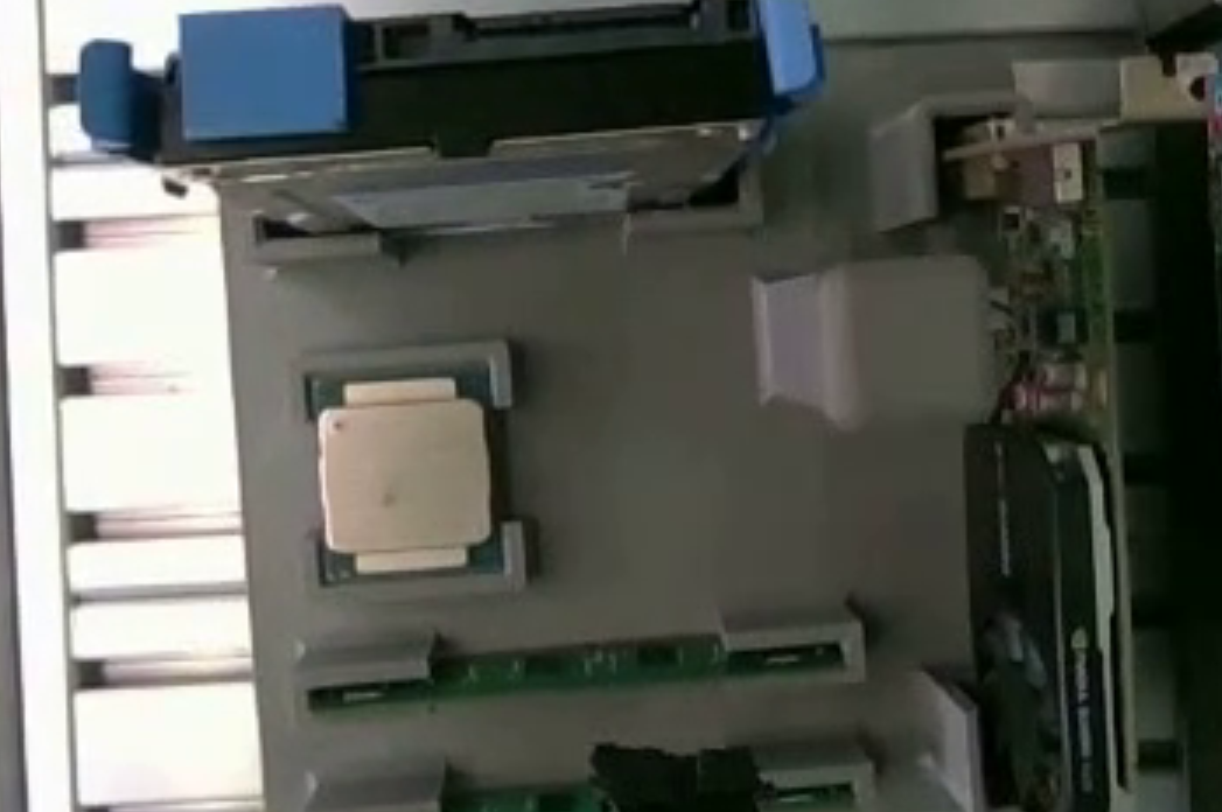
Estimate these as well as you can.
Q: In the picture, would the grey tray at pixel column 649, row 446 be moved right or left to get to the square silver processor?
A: left
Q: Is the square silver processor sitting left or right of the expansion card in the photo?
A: left
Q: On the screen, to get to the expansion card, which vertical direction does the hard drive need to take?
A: down
